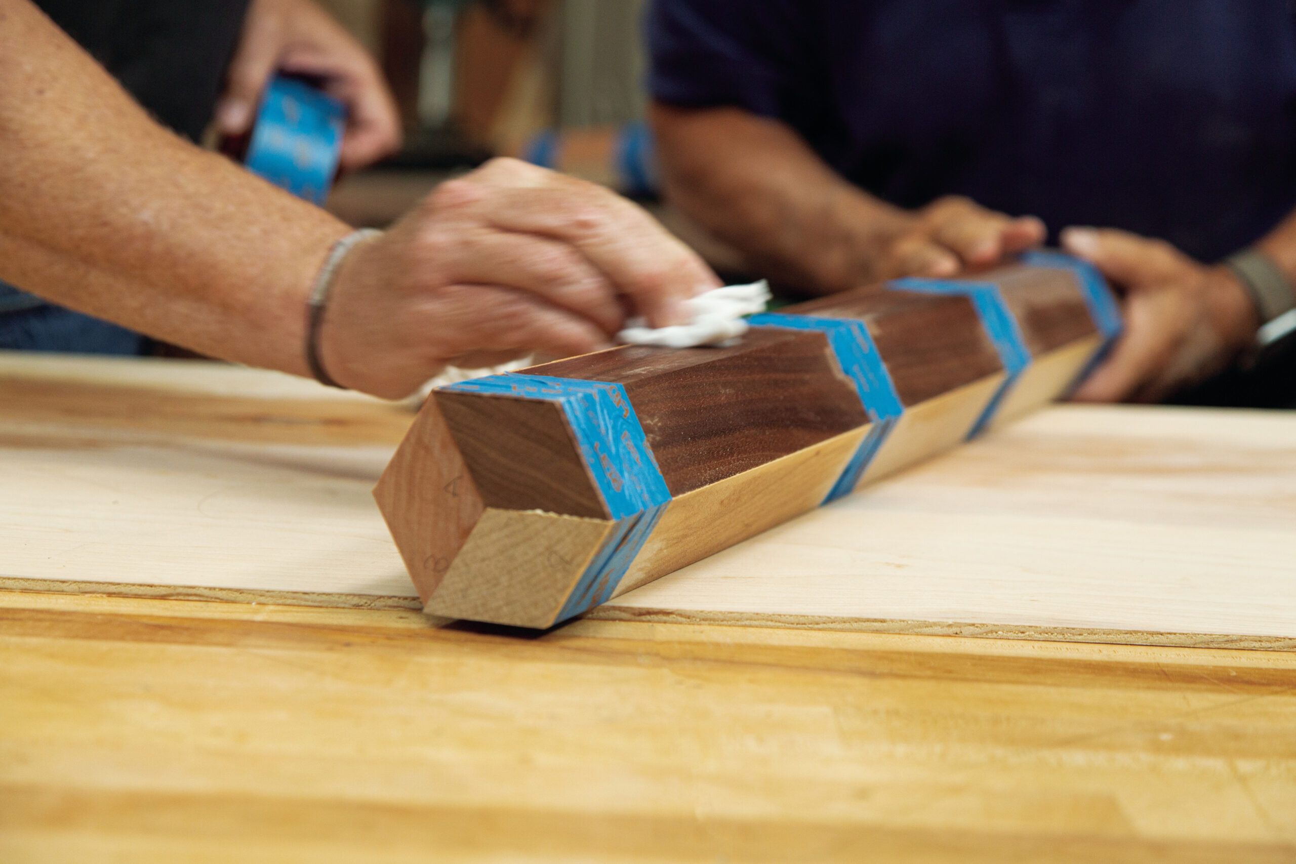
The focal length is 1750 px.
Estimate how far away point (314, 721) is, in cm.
54.0
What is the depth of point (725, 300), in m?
0.706
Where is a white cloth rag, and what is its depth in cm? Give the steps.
Location: (705, 319)
Edge pixels: (621, 341), (769, 297)
Span in the image = √((769 − 621)² + (341 − 297)²) = 154 px
Physical span ≈ 6.2 cm
Distance from the camera = focal length × physical span ÷ span in the image = 1750 × 6.2 ÷ 154 = 70.5 cm
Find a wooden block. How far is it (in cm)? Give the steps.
Location: (721, 433)
Edge pixels: (399, 542), (1089, 309)
Span in the image = √((1089 − 399)² + (542 − 309)²) = 728 px
Physical span ≈ 27.2 cm
Distance from the camera = focal length × physical span ÷ span in the image = 1750 × 27.2 ÷ 728 = 65.4 cm
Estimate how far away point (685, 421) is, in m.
0.632
